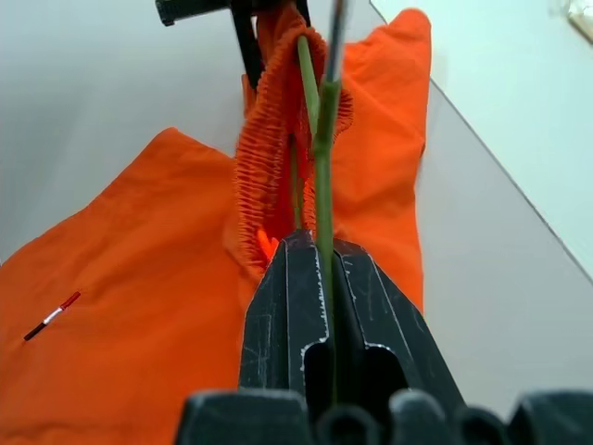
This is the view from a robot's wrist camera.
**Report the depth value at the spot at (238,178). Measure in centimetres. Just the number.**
14.2

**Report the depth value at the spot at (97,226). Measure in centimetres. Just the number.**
23.8

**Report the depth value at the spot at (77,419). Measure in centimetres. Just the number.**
19.0

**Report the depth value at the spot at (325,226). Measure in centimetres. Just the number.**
8.4

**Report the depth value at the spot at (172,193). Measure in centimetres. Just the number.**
25.4

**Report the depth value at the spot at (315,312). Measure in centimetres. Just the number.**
6.2

